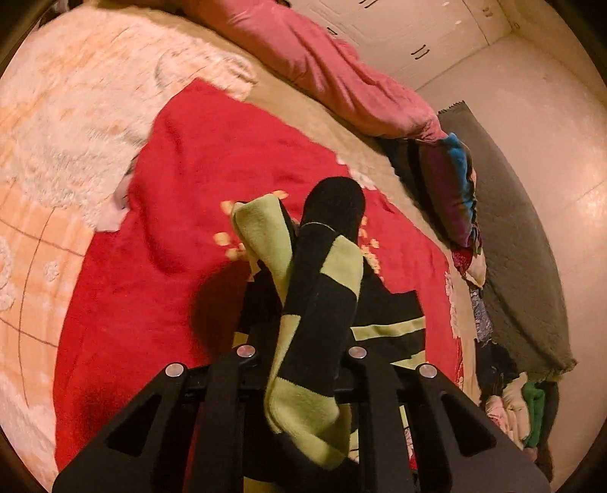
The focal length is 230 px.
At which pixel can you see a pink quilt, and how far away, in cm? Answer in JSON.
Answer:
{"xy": [322, 64], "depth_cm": 46.8}

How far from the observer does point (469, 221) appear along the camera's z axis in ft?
2.435

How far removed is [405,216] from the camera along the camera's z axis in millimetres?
567

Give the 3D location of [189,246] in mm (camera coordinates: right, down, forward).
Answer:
(-98, -2, 188)

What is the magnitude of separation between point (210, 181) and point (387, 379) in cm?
23.3

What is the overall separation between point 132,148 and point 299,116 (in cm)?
37.0

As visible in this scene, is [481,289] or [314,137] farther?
[481,289]

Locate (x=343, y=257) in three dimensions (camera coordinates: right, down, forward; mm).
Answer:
(17, 3, 93)

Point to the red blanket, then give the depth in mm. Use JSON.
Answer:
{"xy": [182, 189], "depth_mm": 194}

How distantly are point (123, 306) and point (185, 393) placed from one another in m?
0.124

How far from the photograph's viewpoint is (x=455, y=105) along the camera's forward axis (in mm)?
1431

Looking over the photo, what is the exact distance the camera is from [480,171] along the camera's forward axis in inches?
47.54

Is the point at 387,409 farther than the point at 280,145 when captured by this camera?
No

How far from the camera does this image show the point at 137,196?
0.160 m

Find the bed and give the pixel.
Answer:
(57, 113)

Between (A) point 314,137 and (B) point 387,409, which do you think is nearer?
(B) point 387,409

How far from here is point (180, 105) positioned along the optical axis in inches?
8.48

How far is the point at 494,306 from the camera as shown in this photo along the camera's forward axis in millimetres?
965

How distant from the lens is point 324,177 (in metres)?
0.366

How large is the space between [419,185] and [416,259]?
0.344 metres
